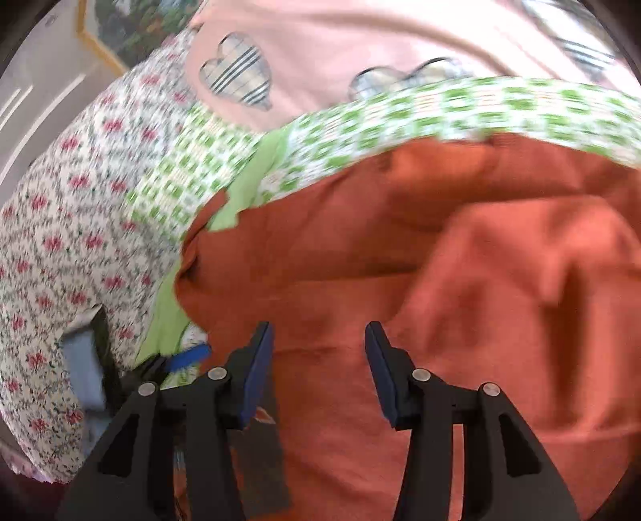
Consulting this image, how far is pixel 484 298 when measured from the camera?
13.6 cm

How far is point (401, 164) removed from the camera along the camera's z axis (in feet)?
0.690

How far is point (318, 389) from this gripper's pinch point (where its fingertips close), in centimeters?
7.8

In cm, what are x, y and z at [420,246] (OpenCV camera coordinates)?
(8.2, -1.5, 18.6)

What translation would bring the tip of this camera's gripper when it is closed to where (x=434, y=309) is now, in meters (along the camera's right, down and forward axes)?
(0.078, -0.006, 0.022)

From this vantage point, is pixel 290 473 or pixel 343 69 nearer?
pixel 290 473

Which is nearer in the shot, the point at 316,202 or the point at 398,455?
the point at 398,455

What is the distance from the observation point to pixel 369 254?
21.2cm

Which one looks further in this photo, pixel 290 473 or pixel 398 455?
pixel 290 473

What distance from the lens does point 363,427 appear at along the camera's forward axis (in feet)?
0.465

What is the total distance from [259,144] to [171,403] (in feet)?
1.978

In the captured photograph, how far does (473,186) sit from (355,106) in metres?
0.253

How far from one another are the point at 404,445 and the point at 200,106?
0.777m

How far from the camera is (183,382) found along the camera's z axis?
0.950 ft

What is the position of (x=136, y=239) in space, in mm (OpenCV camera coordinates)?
(-454, -62, 497)

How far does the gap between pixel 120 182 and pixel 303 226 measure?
0.506 m

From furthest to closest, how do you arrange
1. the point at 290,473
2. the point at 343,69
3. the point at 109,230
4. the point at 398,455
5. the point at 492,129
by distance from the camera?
the point at 109,230 → the point at 343,69 → the point at 492,129 → the point at 290,473 → the point at 398,455

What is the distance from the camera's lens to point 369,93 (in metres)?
0.328

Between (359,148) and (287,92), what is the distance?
246mm

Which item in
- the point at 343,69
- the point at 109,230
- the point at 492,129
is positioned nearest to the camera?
the point at 492,129

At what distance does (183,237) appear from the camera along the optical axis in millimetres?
542

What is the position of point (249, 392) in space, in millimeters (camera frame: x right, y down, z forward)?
(-23, 43, 73)

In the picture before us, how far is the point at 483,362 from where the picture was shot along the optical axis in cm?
11.8

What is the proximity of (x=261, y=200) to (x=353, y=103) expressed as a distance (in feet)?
0.725

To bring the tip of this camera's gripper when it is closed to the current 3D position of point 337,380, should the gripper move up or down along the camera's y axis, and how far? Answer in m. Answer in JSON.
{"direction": "down", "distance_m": 0.051}

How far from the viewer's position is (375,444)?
13.0cm

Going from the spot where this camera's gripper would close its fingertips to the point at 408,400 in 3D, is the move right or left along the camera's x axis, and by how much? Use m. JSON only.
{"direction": "right", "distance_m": 0.028}
